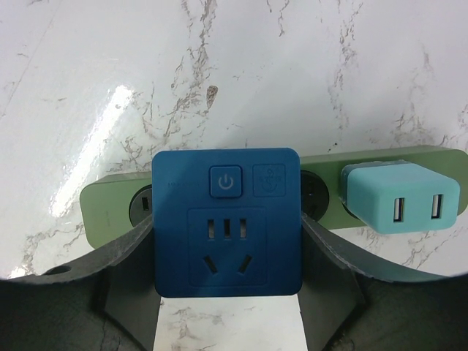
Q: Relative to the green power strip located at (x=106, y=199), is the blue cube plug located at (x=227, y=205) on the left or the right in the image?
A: right
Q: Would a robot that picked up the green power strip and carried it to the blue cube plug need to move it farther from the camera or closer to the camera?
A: closer
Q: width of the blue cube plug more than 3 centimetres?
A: yes
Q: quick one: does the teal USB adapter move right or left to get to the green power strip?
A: left
